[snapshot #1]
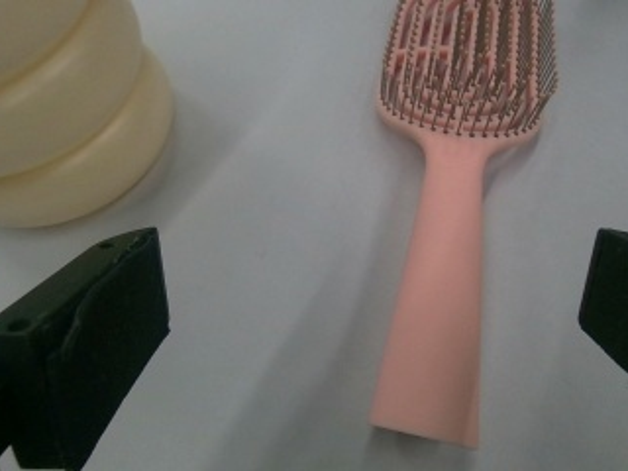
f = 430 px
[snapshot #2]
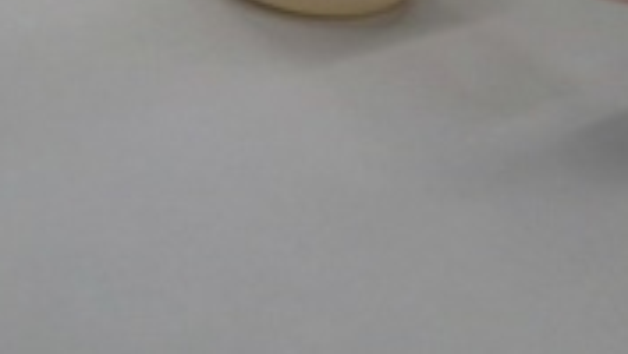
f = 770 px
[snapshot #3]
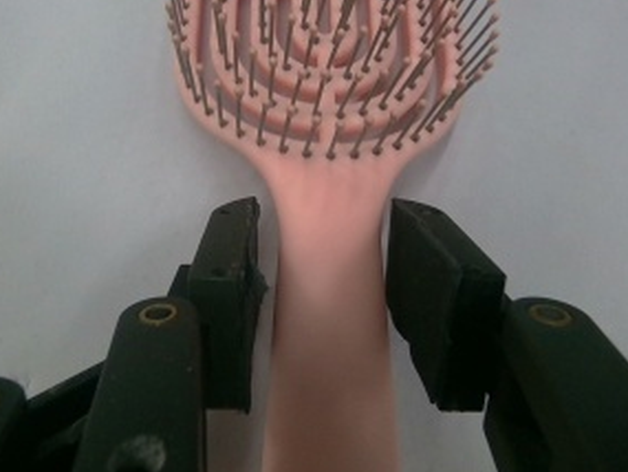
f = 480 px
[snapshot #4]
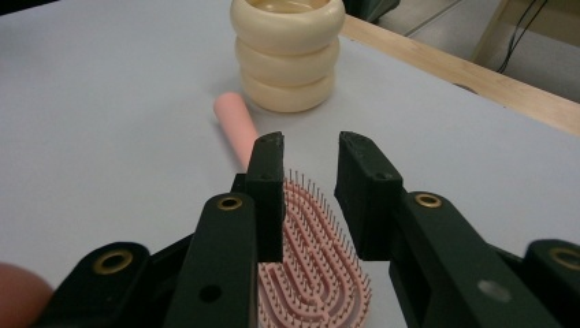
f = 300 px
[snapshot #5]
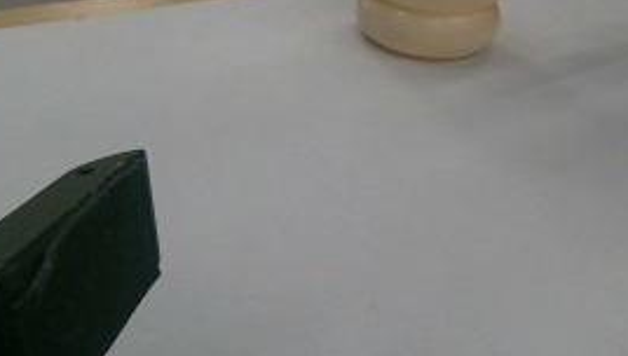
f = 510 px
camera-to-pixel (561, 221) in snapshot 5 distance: 21 centimeters
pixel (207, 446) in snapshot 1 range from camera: 14 centimeters
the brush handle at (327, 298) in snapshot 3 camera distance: 9 centimeters
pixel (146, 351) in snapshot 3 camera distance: 6 centimeters
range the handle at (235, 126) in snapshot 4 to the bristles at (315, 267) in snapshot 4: 13 centimeters
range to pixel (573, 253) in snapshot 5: 20 centimeters
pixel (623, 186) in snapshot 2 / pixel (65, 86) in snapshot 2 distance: 20 centimeters
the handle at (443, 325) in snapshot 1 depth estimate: 12 centimeters
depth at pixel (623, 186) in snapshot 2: 27 centimeters
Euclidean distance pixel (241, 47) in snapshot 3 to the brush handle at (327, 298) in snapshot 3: 5 centimeters
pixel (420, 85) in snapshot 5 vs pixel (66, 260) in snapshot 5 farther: Pixel (420, 85) in snapshot 5
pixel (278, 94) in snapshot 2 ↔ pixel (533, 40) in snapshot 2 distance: 13 centimeters
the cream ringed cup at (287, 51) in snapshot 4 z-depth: 25 centimeters
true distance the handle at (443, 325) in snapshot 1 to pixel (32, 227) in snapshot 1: 16 centimeters
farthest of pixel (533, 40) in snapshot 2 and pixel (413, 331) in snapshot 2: Pixel (533, 40) in snapshot 2
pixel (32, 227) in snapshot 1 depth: 18 centimeters
